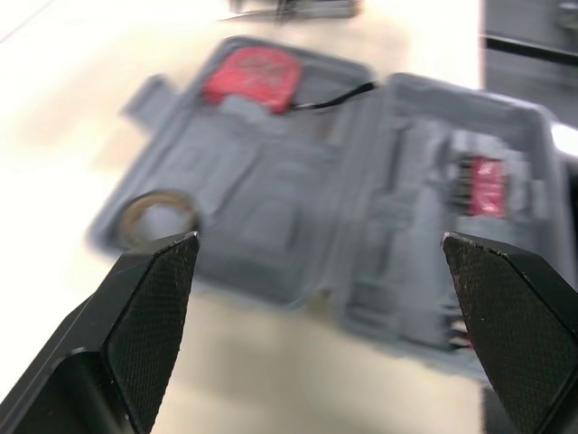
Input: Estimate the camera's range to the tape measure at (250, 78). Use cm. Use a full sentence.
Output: Measured from the camera, the tape measure at (250, 78) is 24.6 cm away.
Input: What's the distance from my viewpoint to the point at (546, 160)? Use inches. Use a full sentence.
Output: The z-distance from the camera to the point at (546, 160) is 9.1 in.
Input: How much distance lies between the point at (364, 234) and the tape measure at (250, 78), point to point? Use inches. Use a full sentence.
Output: The real-world distance between the point at (364, 234) and the tape measure at (250, 78) is approximately 5.3 in.
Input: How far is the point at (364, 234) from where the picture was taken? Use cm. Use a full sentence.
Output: The estimated depth of the point at (364, 234) from the camera is 19.7 cm.
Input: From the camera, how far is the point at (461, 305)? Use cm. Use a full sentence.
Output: The point at (461, 305) sits 9.4 cm from the camera.
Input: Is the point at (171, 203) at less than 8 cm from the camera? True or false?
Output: false
